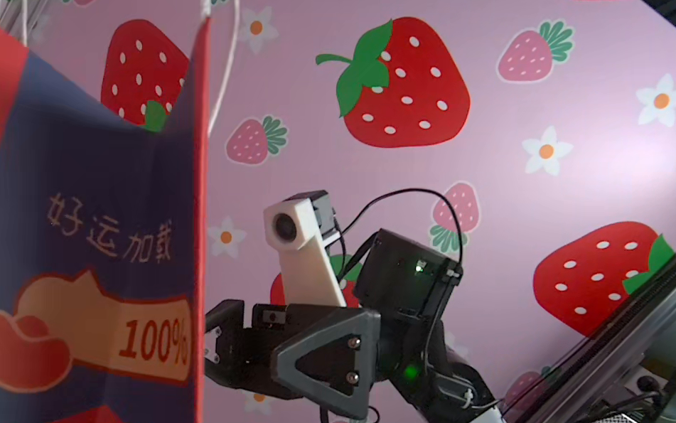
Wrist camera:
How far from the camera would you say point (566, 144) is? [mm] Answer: ~743 mm
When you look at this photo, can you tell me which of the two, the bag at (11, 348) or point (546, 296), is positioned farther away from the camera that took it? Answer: point (546, 296)
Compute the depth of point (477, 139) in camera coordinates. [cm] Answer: ~73.7 cm
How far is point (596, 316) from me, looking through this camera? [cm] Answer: ~76.3 cm
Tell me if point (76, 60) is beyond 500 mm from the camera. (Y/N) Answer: Y
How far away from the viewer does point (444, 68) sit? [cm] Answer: ~73.0 cm
